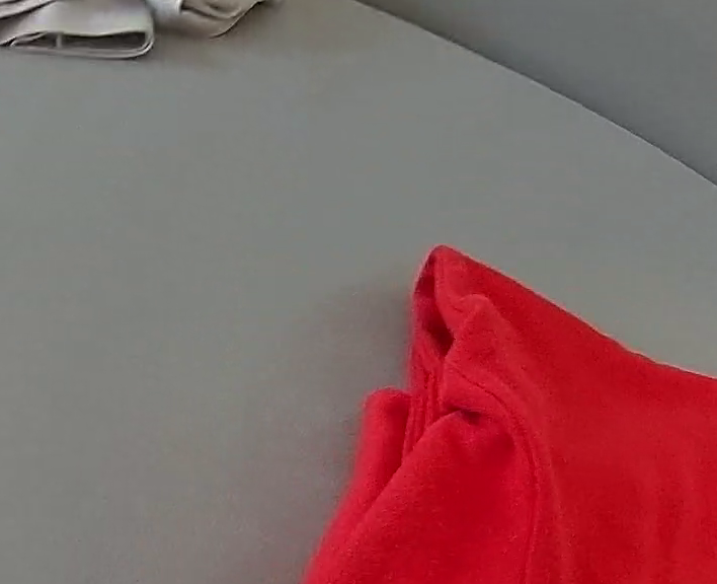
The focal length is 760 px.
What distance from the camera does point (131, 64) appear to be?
38.5 cm

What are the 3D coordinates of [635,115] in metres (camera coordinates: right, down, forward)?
(0.215, -0.145, 0.552)

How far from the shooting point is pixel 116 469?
0.215m

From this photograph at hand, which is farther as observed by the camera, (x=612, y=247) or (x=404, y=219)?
(x=612, y=247)

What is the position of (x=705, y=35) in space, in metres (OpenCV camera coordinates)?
(0.271, -0.212, 0.524)

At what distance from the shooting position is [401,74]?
0.469m

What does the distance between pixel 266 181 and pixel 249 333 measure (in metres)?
0.096

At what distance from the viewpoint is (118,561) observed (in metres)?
0.193

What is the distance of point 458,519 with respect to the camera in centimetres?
19.5

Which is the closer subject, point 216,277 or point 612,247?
point 216,277

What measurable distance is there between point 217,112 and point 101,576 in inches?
9.96

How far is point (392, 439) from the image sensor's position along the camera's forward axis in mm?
233

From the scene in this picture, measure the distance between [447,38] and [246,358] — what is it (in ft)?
1.265

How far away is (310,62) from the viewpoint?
0.442 m

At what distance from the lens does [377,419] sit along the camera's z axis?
0.783ft

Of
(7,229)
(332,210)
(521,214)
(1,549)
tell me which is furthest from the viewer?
(521,214)

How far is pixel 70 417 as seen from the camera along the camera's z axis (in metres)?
0.223

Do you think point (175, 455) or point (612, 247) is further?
point (612, 247)

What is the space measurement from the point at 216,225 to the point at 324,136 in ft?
0.334

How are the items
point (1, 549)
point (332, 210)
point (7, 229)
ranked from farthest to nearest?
point (332, 210) > point (7, 229) > point (1, 549)

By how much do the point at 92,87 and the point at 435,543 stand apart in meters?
0.287

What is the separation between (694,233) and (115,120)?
363 mm

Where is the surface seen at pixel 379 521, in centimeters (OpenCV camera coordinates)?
(0.6, 5.9, 18.9)
